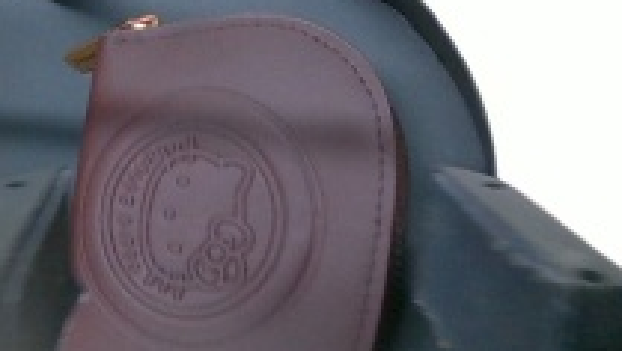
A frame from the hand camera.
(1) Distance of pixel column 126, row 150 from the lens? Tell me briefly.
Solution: Depth: 0.160 m.
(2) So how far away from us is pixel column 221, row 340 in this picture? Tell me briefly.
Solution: 0.150 m, roughly.
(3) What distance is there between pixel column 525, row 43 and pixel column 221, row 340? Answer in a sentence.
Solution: They're about 0.101 m apart.
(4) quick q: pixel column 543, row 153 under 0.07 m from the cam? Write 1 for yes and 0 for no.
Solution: 0
